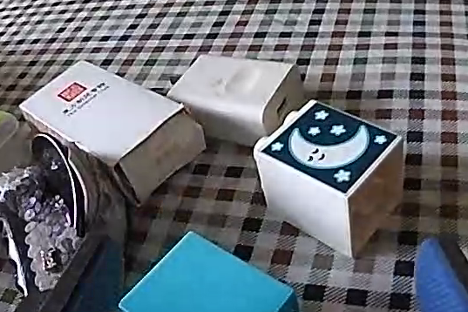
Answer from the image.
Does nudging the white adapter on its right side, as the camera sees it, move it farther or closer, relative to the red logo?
closer
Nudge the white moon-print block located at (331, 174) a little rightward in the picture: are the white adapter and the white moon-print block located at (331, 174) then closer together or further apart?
further apart
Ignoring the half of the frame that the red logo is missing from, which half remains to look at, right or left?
left
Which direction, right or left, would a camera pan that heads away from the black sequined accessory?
right
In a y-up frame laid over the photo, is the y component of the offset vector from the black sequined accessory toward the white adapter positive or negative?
positive
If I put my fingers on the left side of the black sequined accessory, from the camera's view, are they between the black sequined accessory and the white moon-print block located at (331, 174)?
no
